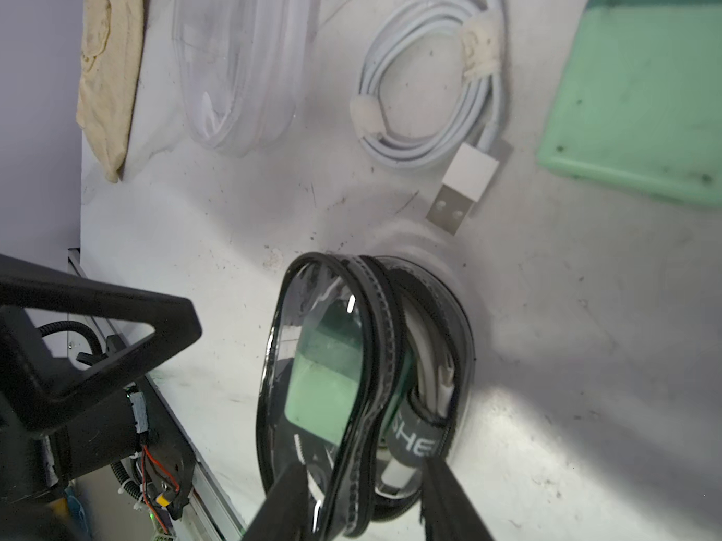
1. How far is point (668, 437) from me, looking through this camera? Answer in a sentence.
It's roughly 9 cm from the lens.
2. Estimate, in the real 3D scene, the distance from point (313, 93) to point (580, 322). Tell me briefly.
Estimated: 15 cm.
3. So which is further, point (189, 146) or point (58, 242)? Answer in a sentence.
I'd go with point (58, 242).
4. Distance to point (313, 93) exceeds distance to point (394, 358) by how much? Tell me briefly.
Looks like 7 cm.
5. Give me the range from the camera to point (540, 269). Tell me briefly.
About 11 cm from the camera.
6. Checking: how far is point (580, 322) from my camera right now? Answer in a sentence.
I'd estimate 11 cm.
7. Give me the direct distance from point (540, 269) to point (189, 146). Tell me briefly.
About 25 cm, straight-line.
